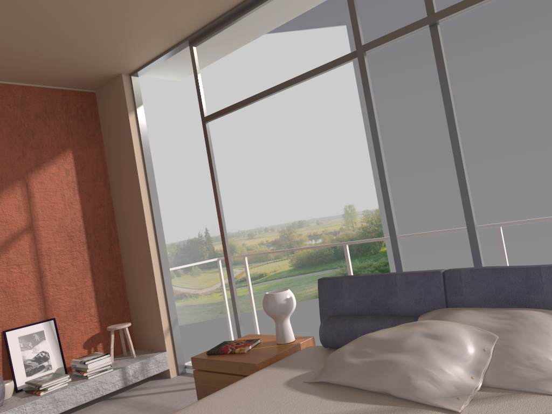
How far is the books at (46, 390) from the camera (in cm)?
417.6
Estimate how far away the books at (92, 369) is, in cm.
446.7
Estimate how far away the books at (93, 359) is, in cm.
447.3
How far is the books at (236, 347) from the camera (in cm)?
323.5
